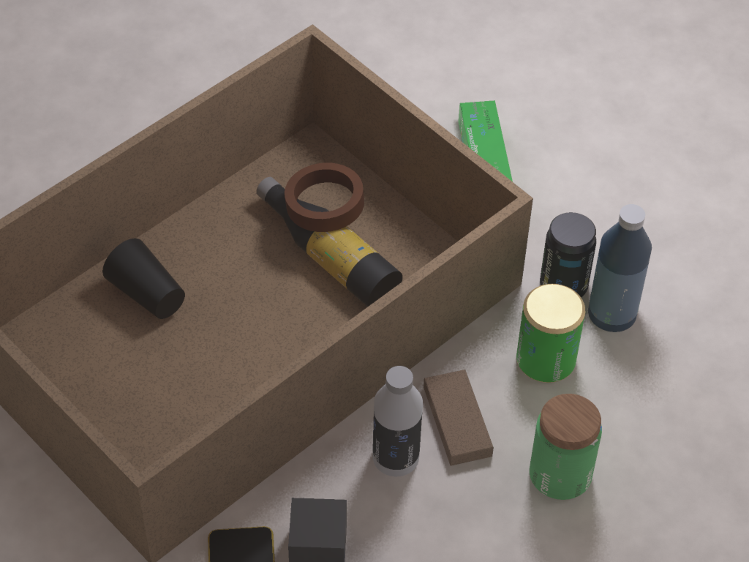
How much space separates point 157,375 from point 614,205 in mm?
648

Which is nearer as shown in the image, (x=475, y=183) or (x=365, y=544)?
(x=365, y=544)

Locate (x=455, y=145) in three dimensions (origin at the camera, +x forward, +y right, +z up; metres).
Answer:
(2.156, 0.099, 0.167)

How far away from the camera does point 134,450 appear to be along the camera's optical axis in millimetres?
2075

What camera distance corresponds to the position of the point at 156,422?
2100 millimetres

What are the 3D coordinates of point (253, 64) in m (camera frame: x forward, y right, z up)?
(2.236, -0.154, 0.276)

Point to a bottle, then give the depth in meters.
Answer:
[397,424], 1.973 meters

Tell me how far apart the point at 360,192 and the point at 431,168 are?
0.095m

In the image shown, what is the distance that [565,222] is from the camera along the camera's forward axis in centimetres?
215.7

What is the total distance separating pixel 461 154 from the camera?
2152mm

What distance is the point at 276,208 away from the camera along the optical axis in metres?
2.266

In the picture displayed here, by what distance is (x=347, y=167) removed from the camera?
224.5 centimetres

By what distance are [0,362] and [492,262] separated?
23.56 inches

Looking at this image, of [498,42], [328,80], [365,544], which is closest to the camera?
[365,544]

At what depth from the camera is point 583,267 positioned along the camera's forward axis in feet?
7.111

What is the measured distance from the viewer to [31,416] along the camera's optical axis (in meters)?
2.030

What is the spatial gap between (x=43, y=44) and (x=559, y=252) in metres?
0.834

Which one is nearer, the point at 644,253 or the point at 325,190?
the point at 644,253
